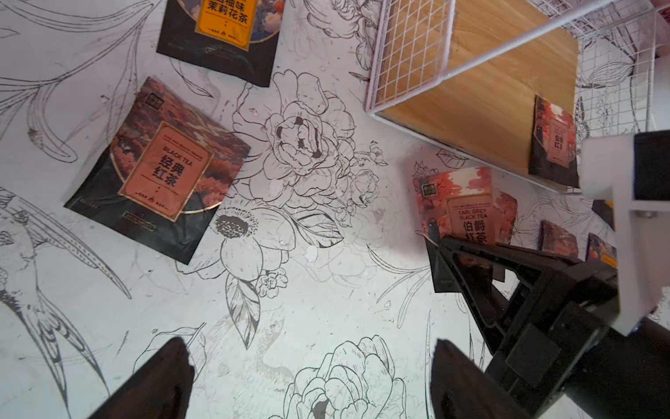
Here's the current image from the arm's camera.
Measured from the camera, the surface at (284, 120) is 23 cm away.
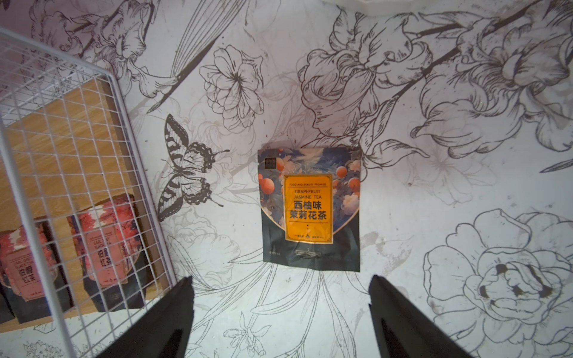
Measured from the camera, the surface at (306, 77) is 16 cm away.
